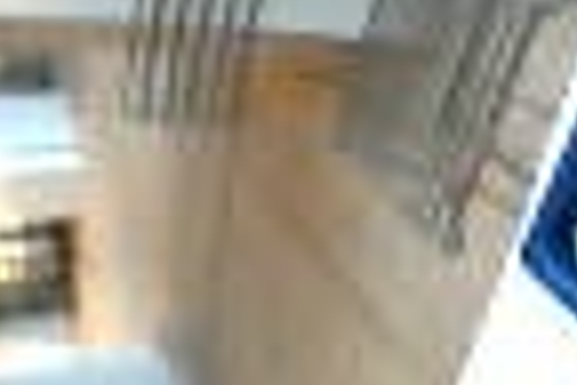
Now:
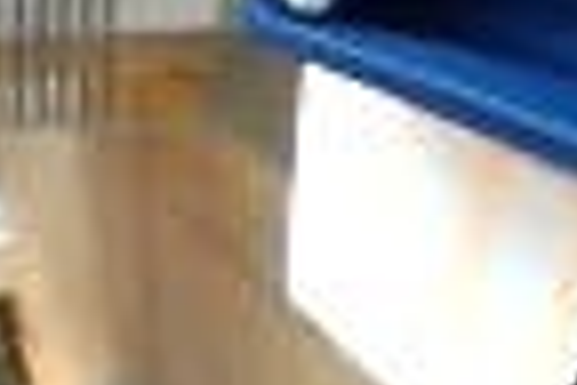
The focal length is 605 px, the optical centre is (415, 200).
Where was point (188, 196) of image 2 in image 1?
[277, 178]
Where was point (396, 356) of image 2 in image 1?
out of view
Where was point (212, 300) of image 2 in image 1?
[283, 283]
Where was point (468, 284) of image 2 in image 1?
out of view
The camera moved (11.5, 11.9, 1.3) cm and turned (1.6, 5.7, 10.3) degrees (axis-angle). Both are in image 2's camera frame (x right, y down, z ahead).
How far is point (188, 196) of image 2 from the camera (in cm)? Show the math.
In image 1: (277, 178)
Lens distortion: too large to triangulate
Depth by eye ≈ 239.1 cm
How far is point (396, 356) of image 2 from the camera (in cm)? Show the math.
In image 1: out of view, so can't triangulate
Depth by eye ≈ 41.0 cm
